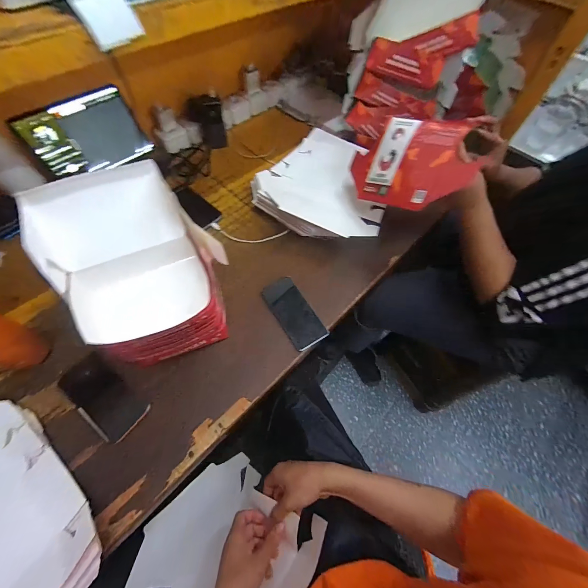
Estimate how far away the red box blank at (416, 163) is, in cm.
56.5
